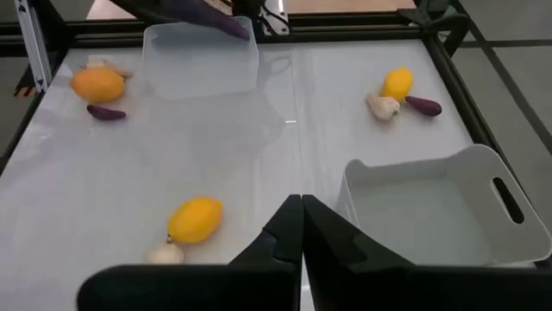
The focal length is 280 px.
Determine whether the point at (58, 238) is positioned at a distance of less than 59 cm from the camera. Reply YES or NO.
YES
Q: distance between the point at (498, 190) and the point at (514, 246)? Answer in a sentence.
That's roughly 6.8 cm.
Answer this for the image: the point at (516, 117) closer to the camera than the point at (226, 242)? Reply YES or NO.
NO
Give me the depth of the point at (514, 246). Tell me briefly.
Maybe 31.5 cm.
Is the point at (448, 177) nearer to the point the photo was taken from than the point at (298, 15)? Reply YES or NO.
YES
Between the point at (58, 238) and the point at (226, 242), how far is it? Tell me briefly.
Somewhere around 21.6 cm.
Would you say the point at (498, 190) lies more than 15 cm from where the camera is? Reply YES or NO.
YES
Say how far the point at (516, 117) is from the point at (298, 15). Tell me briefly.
Roughly 161.6 cm in a straight line.
